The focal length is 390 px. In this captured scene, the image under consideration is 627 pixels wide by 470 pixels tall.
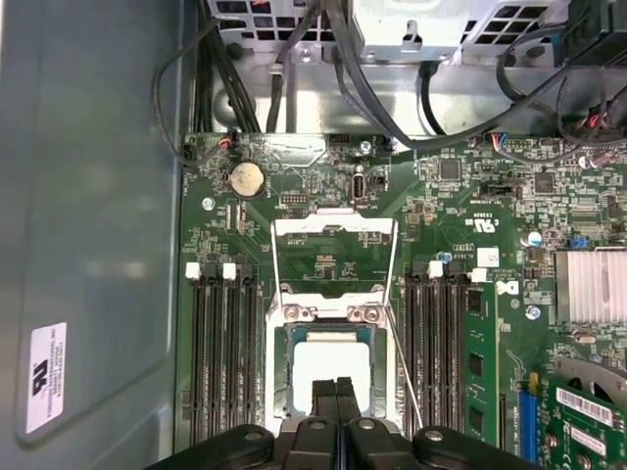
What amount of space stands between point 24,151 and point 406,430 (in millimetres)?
223

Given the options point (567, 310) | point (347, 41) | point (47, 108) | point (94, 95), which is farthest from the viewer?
point (567, 310)

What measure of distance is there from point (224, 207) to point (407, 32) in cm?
13.5

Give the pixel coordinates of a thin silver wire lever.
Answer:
[407,376]

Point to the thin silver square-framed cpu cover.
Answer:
(333, 223)

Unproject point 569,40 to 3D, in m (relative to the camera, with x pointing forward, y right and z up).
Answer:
(0.187, 0.125, 0.096)

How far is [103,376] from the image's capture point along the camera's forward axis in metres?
0.152

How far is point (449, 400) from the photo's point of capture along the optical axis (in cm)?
22.3

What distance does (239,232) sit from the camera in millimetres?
233

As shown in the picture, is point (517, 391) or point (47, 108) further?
point (517, 391)

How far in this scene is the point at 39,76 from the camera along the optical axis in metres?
0.112

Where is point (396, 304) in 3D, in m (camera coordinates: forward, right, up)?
(0.229, 0.050, -0.038)

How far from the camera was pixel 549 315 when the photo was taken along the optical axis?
0.755ft

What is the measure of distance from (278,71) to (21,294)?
20.0cm

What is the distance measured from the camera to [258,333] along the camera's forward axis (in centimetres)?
22.7

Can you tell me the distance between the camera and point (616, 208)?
0.768 feet

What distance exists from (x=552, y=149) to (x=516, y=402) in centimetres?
15.5

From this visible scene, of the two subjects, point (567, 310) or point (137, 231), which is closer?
point (137, 231)

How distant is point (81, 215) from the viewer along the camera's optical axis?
0.136m
